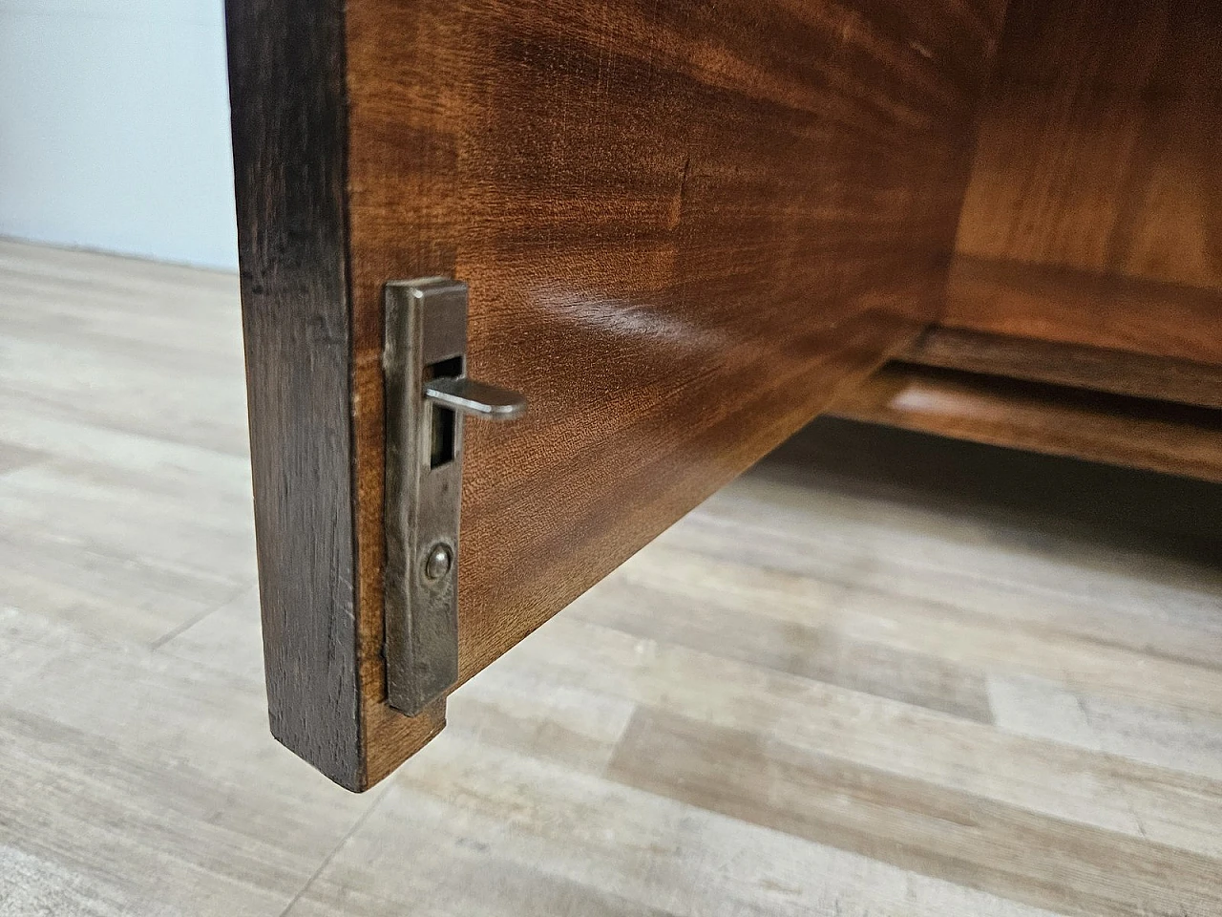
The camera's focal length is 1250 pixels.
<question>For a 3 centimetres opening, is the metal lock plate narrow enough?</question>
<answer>yes</answer>
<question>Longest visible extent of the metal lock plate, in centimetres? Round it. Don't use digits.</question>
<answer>seven centimetres</answer>
